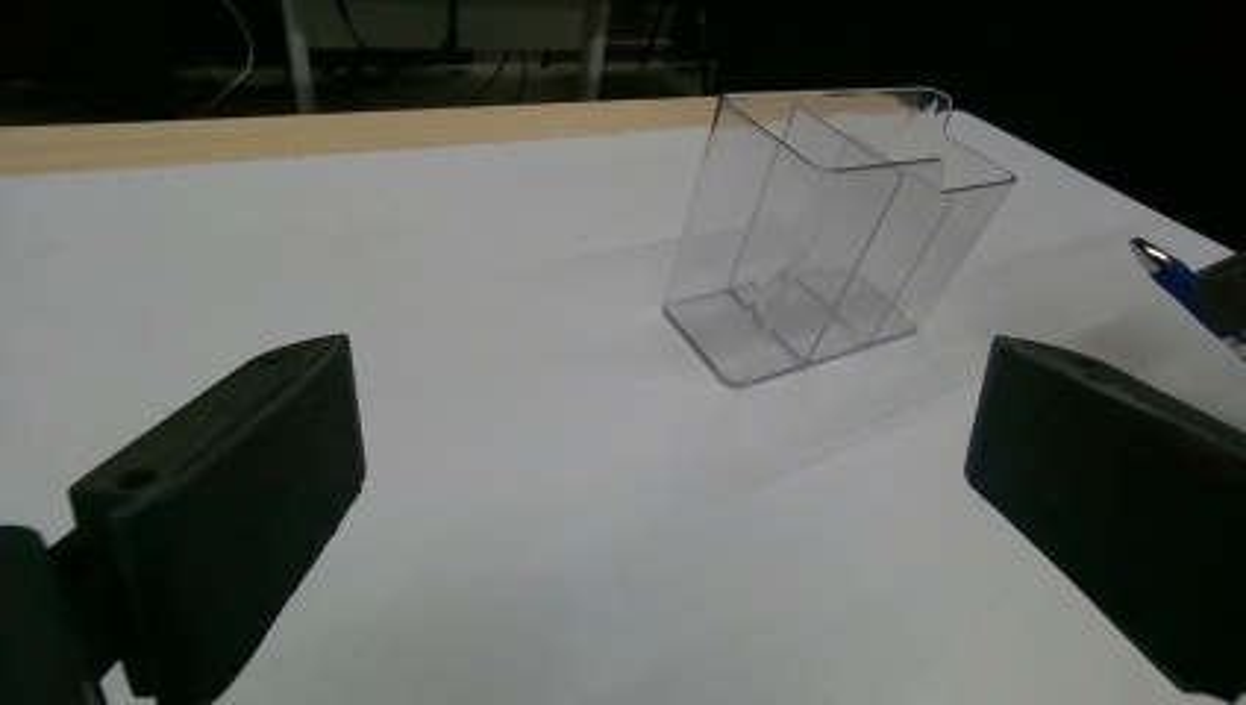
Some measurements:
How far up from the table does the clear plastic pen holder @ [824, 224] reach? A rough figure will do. 0.10m
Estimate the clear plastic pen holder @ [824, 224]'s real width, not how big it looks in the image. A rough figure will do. 0.13m
